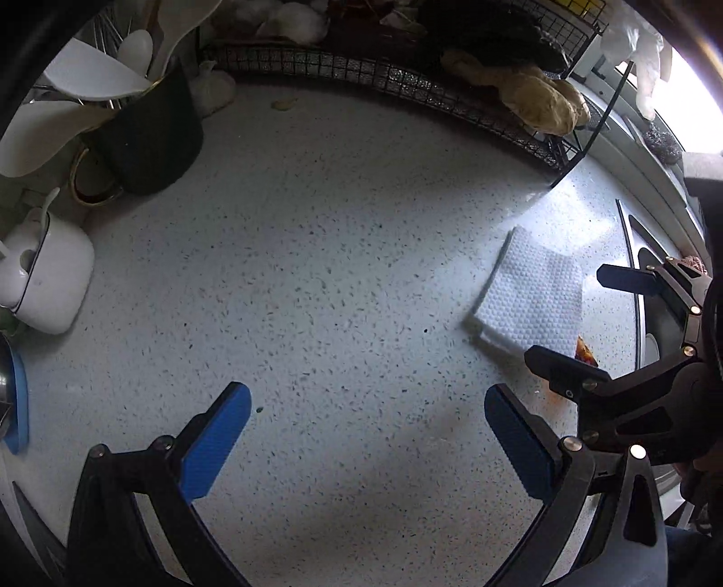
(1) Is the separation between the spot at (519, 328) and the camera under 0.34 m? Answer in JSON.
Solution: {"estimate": true}
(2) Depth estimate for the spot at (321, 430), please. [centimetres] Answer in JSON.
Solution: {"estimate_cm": 13.3}
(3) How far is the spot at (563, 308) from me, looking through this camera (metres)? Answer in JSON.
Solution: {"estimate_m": 0.156}
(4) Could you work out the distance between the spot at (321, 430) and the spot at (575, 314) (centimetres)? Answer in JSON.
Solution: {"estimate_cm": 18.0}
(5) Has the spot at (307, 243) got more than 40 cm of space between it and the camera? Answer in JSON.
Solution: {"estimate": false}
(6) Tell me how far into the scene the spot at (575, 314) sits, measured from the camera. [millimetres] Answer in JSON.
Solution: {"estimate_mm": 151}
